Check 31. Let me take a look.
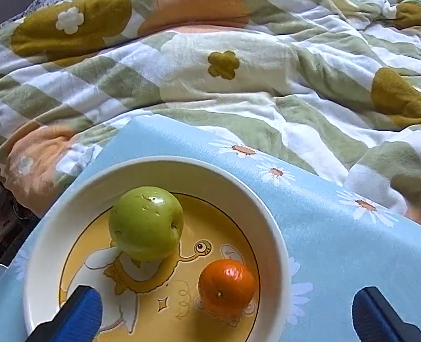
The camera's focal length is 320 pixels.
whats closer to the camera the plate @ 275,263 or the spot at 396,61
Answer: plate @ 275,263
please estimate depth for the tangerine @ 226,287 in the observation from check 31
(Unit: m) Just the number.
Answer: 0.190
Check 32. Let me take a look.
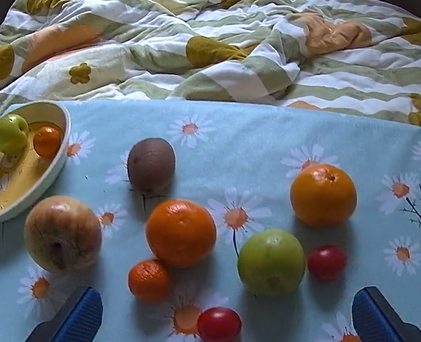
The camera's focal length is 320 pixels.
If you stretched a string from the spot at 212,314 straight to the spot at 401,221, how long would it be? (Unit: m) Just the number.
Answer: 0.202
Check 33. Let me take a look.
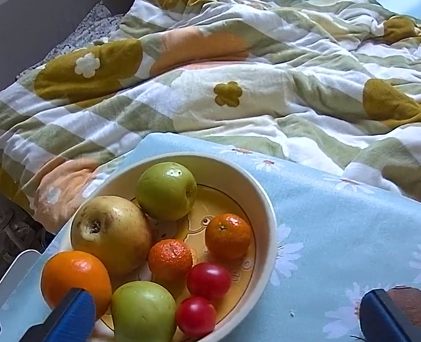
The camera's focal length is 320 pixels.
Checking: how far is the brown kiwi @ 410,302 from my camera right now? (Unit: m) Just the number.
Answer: 0.168
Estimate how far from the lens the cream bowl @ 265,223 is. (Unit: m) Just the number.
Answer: 0.244
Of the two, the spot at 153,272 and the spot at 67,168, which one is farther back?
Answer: spot at 67,168
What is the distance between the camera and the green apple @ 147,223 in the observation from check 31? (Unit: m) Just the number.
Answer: 0.206
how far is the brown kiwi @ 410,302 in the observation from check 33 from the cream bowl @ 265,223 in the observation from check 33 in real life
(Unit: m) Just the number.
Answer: 0.126
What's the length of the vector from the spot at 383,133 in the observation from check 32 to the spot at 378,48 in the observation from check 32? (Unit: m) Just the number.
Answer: 0.587
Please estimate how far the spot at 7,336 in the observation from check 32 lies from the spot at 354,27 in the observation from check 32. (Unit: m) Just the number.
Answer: 1.009
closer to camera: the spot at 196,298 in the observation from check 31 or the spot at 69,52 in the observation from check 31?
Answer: spot at 196,298 in the observation from check 31
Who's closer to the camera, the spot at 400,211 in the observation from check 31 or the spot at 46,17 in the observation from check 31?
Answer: spot at 400,211 in the observation from check 31
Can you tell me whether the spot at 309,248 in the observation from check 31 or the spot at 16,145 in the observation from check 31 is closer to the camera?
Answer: spot at 309,248 in the observation from check 31
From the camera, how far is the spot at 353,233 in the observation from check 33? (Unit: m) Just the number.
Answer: 0.251
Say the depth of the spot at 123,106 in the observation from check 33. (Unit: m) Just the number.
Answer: 0.757
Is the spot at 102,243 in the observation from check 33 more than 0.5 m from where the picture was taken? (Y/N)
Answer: N.
